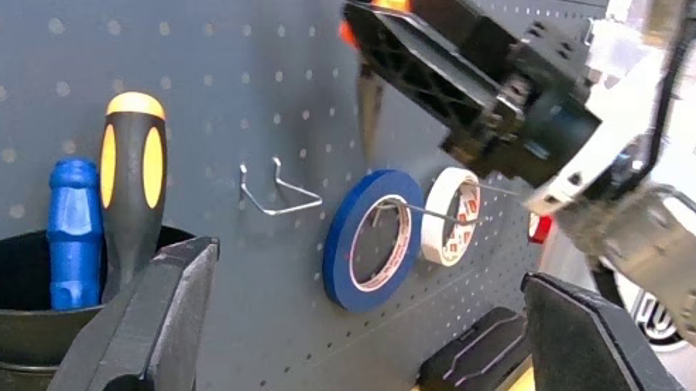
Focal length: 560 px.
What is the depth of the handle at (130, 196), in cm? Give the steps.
Actual size ≈ 2.4 cm
Endpoints: (100, 196), (164, 196)
Apparent size = 164 − 100 = 64 px
Depth = focal length × actual size / apparent size = 560 × 2.4 / 64 = 21.0 cm
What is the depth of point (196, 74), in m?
0.28
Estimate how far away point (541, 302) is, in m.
0.12
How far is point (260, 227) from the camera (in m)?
0.34
